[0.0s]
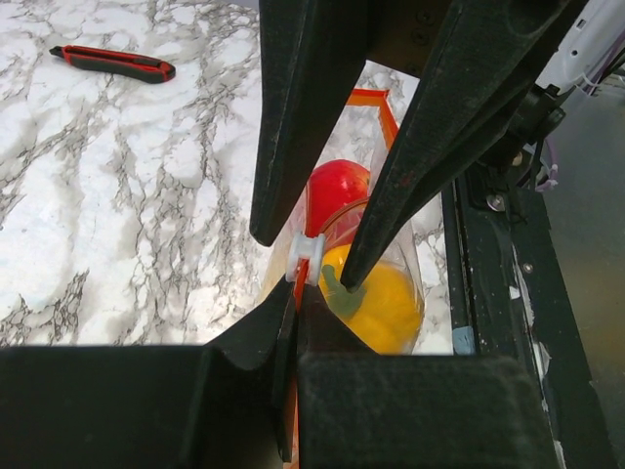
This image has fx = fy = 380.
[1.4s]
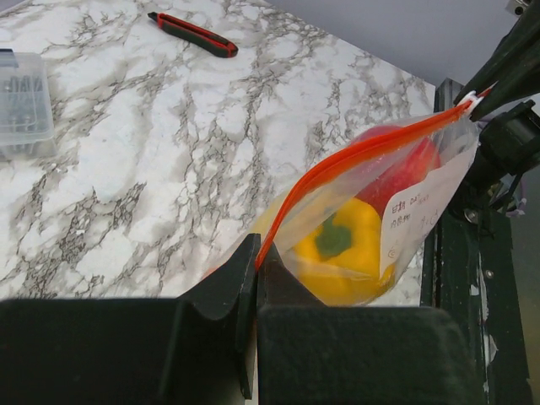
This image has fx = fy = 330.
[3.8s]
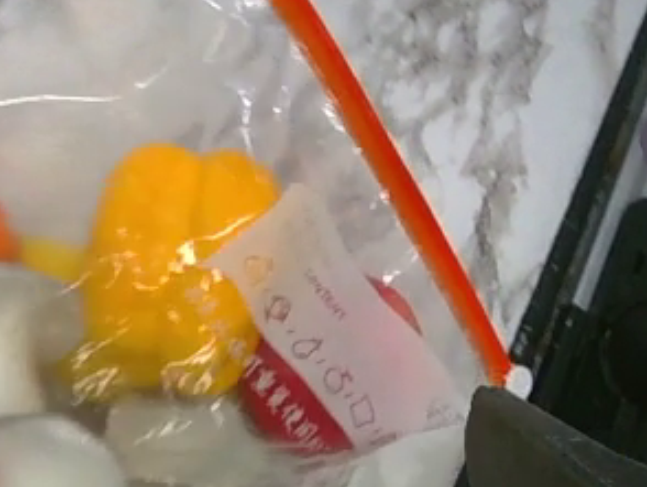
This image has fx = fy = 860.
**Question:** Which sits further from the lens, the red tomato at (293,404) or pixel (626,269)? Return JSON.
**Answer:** {"result": "pixel (626,269)"}

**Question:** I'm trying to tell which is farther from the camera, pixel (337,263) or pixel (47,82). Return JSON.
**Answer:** {"result": "pixel (47,82)"}

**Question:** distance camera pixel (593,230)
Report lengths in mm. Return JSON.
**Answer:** {"result_mm": 530}

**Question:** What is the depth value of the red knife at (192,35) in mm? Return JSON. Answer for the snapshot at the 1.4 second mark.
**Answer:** {"result_mm": 562}

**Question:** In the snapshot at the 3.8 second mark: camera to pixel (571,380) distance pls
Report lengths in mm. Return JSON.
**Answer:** {"result_mm": 491}

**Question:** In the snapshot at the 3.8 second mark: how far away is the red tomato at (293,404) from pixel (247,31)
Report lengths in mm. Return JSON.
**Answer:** {"result_mm": 232}

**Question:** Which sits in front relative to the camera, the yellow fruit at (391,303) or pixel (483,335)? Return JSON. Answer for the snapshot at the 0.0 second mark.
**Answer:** {"result": "yellow fruit at (391,303)"}

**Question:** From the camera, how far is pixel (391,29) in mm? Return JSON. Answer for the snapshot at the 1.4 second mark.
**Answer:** {"result_mm": 717}

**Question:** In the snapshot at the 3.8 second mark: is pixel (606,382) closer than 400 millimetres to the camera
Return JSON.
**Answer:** {"result": false}

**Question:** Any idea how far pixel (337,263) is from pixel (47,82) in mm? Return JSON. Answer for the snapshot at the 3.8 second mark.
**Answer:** {"result_mm": 186}

